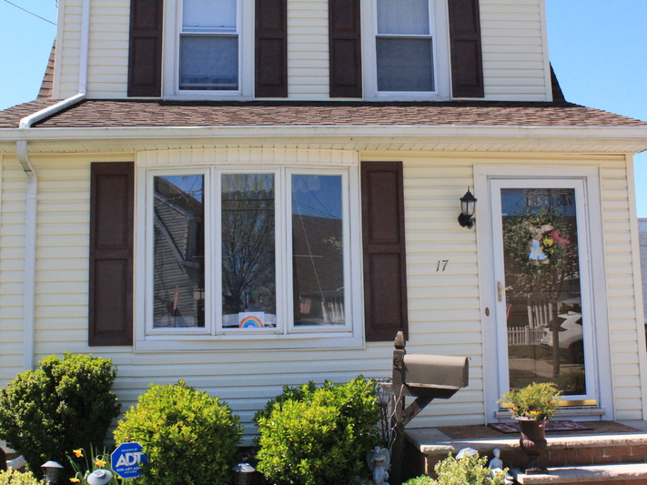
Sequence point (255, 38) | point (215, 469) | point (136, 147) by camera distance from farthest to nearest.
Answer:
point (255, 38) > point (136, 147) > point (215, 469)

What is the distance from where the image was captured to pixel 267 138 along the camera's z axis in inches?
204

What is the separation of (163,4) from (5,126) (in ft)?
7.80

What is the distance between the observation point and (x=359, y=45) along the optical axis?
21.4 feet

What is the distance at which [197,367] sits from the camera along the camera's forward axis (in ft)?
17.5

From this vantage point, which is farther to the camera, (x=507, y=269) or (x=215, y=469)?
(x=507, y=269)

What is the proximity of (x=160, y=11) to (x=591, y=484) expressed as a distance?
6211 millimetres

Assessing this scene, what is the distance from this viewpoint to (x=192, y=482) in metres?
4.21

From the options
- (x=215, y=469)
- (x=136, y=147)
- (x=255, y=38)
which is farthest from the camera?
(x=255, y=38)

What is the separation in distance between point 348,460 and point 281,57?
430 centimetres

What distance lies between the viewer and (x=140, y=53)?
6395 mm

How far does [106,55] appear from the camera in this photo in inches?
251

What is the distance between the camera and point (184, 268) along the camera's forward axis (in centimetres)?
540

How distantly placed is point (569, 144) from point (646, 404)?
104 inches

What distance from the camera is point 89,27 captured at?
6.37m

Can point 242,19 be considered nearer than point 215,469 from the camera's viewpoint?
No

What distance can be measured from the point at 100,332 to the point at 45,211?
1.25 m

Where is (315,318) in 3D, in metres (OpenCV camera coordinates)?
(-0.08, 0.72, 5.43)

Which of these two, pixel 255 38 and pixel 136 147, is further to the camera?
pixel 255 38

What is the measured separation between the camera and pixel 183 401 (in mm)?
4430

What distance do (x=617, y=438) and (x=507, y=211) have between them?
2248 mm

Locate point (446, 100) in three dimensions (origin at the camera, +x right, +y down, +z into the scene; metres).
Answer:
(1.39, -1.61, 6.57)

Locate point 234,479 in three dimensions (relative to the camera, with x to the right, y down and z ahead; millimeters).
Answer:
(-706, 1872, 4593)
